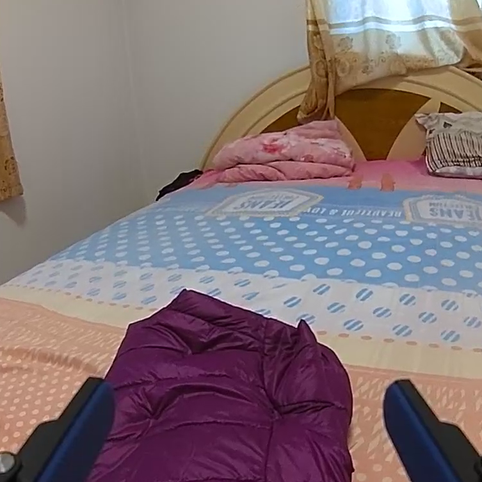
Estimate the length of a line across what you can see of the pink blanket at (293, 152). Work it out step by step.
Physical span ~ 56.8 cm
Edge pixels: (212, 161), (348, 146)
Span in the image = sqrt((348 - 212)**2 + (161 - 146)**2) = 137 px
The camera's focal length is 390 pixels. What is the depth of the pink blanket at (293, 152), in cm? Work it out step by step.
Distance from the camera = focal length * physical span / span in the image = 390 * 56.8 / 137 = 161.7 cm
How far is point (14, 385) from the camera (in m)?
0.48
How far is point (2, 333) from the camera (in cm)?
60.9
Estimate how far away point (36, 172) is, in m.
1.70
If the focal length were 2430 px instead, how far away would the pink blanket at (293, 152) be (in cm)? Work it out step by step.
Distance from the camera = focal length * physical span / span in the image = 2430 * 56.8 / 137 = 1007.5 cm
